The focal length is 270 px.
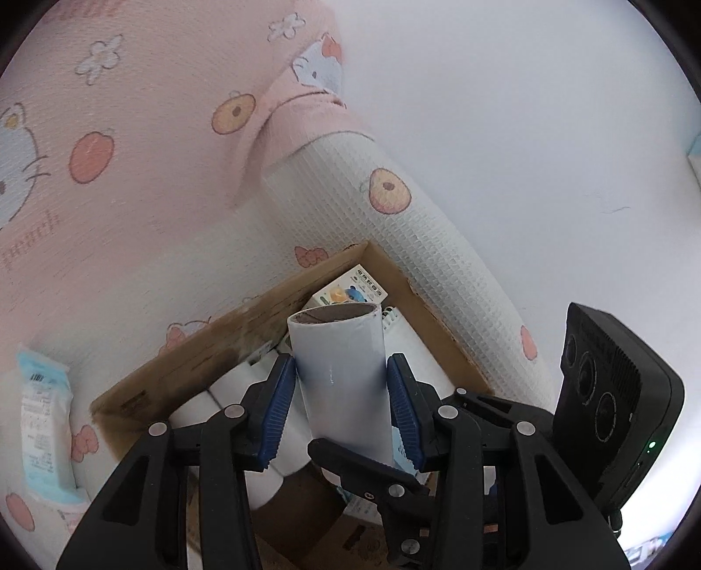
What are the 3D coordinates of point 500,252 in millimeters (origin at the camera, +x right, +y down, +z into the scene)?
(231, -60, 351)

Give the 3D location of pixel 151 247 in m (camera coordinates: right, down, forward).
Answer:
(-0.283, -0.066, 0.316)

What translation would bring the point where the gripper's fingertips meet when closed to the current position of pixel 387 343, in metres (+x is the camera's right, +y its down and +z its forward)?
(0.043, 0.018, 0.139)

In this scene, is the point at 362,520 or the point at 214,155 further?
the point at 214,155

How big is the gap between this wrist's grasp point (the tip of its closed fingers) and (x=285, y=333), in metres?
0.169

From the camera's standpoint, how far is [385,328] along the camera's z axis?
27.6 cm

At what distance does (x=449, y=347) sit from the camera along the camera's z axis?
28.8cm

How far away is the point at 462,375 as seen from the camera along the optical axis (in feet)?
0.942

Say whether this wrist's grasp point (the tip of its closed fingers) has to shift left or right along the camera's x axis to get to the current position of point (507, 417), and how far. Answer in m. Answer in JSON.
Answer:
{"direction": "right", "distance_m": 0.098}

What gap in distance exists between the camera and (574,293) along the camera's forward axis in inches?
12.36

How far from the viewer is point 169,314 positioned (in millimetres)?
302

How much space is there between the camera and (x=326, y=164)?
29.7 centimetres

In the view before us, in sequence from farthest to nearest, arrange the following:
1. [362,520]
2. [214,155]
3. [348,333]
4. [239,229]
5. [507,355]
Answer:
[239,229] → [214,155] → [507,355] → [362,520] → [348,333]

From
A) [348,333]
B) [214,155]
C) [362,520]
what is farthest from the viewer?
[214,155]

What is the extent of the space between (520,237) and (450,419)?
0.366 m

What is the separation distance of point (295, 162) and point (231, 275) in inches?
7.30

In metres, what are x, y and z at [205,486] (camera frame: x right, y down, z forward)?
(-0.034, 0.047, 0.047)

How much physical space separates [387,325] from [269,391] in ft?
0.661

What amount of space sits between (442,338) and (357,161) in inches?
8.95

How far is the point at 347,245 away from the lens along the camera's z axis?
1.071 feet

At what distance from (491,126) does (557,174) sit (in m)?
0.122

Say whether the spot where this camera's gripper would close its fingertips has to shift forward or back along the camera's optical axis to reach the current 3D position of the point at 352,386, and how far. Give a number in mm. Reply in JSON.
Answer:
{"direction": "back", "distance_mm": 23}

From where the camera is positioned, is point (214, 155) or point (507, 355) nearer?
point (507, 355)

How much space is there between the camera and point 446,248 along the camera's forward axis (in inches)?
11.26

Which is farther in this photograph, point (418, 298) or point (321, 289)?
point (418, 298)

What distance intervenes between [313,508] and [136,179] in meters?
0.480

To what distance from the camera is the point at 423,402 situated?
0.085 meters
